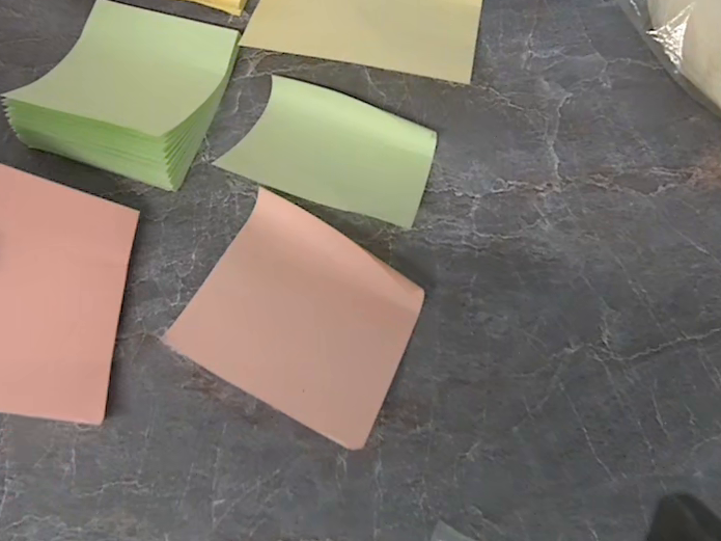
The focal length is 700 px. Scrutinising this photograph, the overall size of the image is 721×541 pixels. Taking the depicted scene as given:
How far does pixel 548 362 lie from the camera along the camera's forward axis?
26.4 centimetres

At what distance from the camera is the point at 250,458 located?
0.839ft

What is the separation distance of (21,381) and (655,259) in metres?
0.24

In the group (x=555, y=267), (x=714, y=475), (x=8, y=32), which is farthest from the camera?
(x=8, y=32)

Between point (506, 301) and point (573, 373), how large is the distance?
31 millimetres

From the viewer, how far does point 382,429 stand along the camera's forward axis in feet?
0.85

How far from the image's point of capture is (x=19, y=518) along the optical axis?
0.821 ft

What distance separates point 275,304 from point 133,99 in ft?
0.36

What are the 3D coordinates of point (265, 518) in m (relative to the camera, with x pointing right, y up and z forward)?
(-0.033, -0.074, 0.249)

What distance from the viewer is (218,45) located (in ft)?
1.02

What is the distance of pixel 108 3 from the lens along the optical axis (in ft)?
1.04

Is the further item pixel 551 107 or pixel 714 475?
pixel 551 107

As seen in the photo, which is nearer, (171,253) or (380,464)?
(380,464)

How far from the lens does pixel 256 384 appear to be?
258 mm

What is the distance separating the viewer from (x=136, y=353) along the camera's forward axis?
27.0 cm

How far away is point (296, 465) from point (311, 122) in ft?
0.42

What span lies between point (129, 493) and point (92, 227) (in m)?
0.09

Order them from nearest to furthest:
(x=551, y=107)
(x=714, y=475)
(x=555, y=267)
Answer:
(x=714, y=475) < (x=555, y=267) < (x=551, y=107)

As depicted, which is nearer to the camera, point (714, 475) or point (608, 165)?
point (714, 475)

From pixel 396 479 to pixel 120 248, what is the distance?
5.05 inches

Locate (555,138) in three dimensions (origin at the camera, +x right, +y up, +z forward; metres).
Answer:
(0.080, 0.053, 0.295)

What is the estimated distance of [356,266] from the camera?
276 mm

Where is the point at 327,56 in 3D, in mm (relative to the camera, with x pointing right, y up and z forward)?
(-15, 92, 310)
